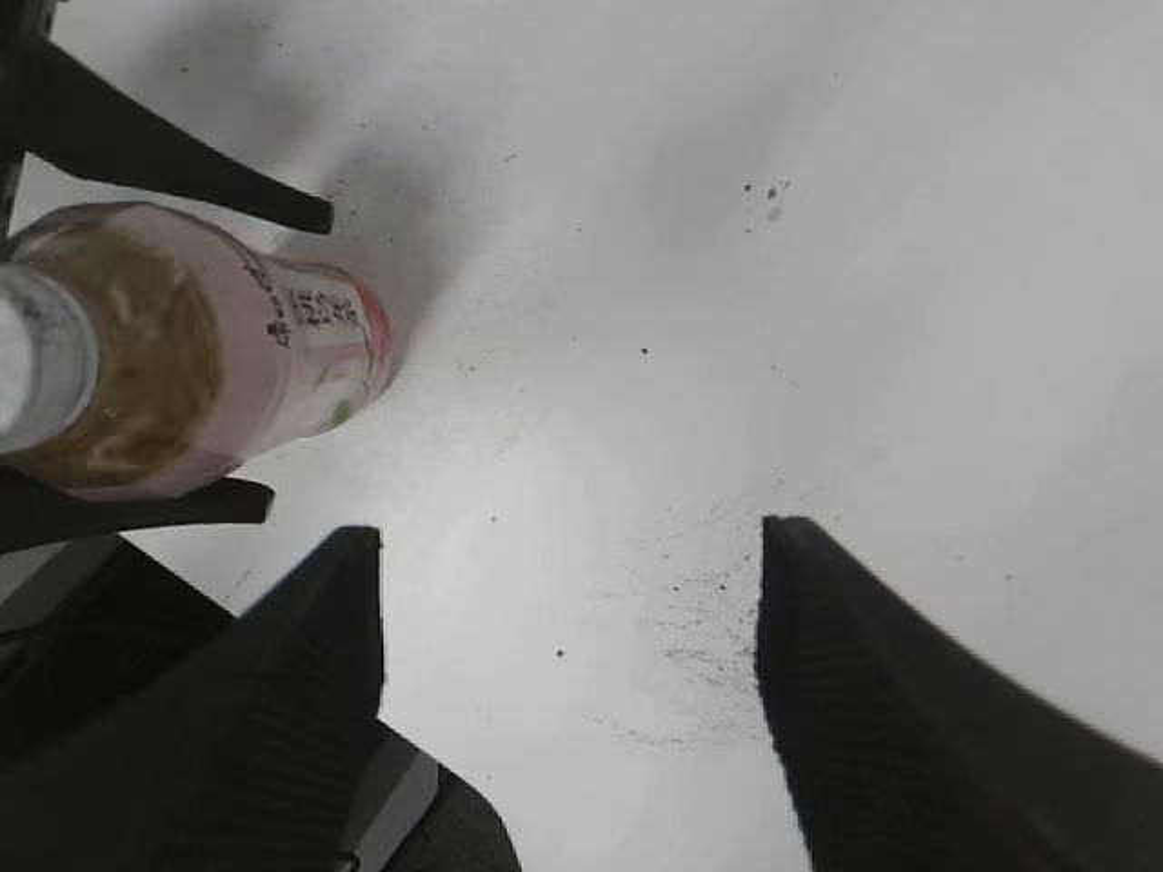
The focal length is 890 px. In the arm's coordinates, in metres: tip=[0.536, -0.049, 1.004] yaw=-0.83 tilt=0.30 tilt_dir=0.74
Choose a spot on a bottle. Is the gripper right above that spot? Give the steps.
Bottle: pixel (200, 347)
Spot straight below the gripper: (566, 394)
Error right in the image ≈ -0.072 m
Error up in the image ≈ 0.029 m
Image right, in the arm's axes = (cos(yaw), sin(yaw)) = (cos(-0.83), sin(-0.83)) = (0.675, -0.738)
Image up, in the arm's axes = (-sin(yaw), cos(yaw)) = (0.738, 0.675)
Move = error right * image right + error up * image up = -0.072 * (0.675, -0.738) + 0.029 * (0.738, 0.675) = (-0.027, 0.073) m
Goal = tip + move = (0.536, -0.049) + (-0.027, 0.073) = (0.509, 0.024) m
Distance to move = sqrt((-0.027)^2 + 0.073^2) = 0.078 m
Lined up (within 0.02 m)? 0.078 >= 0.02, so no
